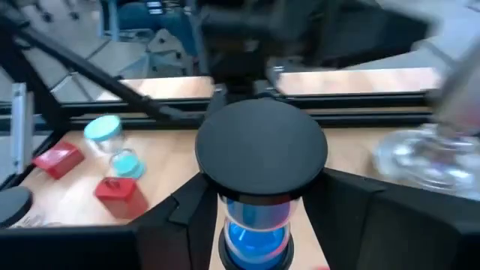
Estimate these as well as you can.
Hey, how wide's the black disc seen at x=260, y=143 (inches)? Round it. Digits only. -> 2
